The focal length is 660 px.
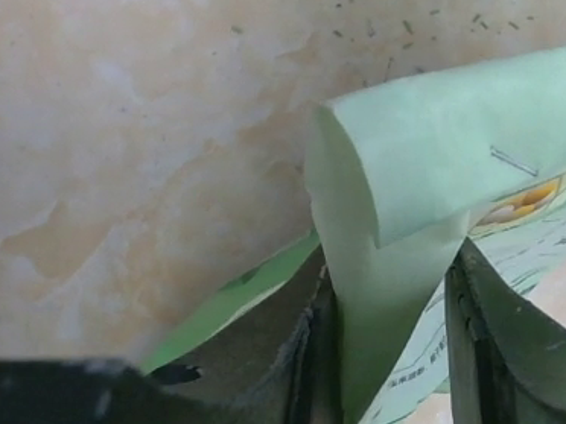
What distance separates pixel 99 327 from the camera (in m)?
0.315

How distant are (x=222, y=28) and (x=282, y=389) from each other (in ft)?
0.936

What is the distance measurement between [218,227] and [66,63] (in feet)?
0.331

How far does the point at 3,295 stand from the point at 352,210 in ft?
0.770

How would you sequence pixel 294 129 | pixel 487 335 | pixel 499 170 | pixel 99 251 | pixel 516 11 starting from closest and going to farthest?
pixel 487 335, pixel 499 170, pixel 99 251, pixel 294 129, pixel 516 11

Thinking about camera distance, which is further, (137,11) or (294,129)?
(294,129)

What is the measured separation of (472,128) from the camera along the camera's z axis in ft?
0.354

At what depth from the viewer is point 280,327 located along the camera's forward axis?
3.71 inches

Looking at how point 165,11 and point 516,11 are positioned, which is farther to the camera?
point 516,11

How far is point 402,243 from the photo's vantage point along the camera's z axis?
10.9 centimetres

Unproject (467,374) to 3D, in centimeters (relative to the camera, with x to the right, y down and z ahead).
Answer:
(2.8, 2.5, 9.9)

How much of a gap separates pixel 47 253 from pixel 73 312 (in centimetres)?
2.8

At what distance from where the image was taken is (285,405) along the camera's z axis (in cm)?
6.5

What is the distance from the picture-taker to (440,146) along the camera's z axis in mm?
106

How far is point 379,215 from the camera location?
0.103 meters

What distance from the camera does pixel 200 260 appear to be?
0.328 m

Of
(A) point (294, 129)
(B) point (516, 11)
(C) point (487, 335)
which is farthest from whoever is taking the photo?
(B) point (516, 11)

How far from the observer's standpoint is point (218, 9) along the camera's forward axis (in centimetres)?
33.0

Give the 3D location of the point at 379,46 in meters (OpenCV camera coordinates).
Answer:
(0.054, -0.092, 0.357)

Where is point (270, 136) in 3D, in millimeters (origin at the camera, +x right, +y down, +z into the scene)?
(-5, -39, 338)

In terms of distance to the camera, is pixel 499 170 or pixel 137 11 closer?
pixel 499 170

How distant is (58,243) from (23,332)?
0.039 metres

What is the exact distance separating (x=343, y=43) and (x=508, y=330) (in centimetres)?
28.3
